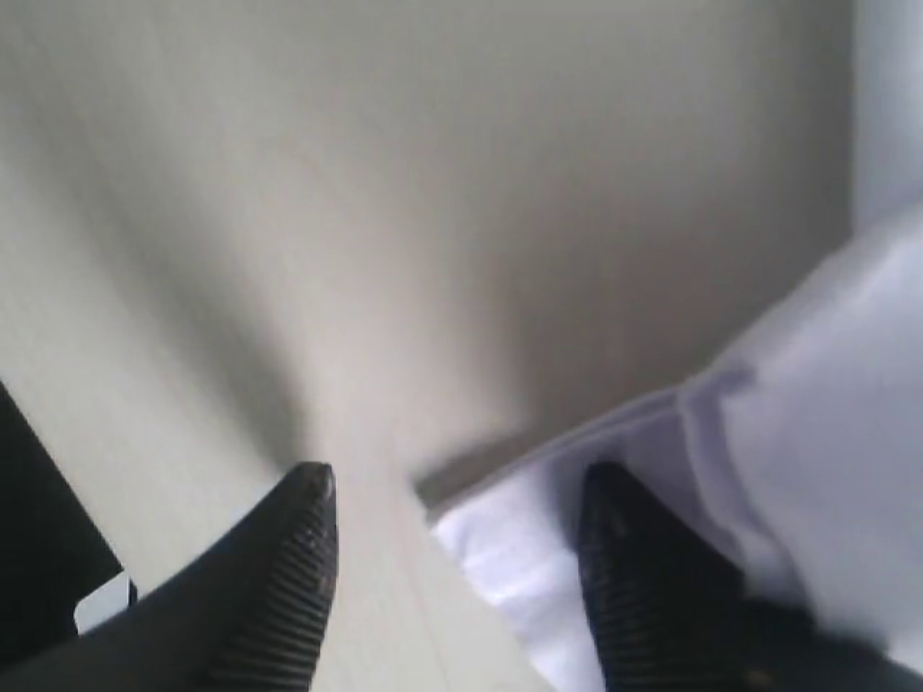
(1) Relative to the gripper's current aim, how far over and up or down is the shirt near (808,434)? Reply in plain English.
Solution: Relative to where the gripper currently aims, the shirt near (808,434) lies 5.5cm to the right and 1.6cm up.
